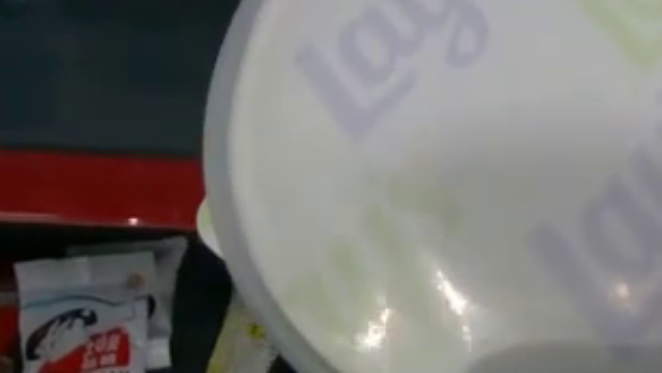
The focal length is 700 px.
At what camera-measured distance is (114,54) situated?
470mm

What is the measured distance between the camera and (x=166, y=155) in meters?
0.384

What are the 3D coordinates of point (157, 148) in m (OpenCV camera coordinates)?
(-0.088, -0.019, 0.391)

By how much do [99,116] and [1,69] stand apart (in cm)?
8.7

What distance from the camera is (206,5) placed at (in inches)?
20.27

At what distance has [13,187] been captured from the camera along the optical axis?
0.398 meters

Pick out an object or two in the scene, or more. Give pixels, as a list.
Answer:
- clear-lidded can (579, 170)

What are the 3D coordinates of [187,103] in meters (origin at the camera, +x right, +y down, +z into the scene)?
(-0.079, -0.046, 0.424)

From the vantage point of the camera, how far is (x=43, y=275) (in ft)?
2.619

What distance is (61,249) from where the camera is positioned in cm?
86.1

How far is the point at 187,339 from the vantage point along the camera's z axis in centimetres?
77.9

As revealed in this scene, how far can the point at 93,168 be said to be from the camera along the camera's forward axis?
0.386 m
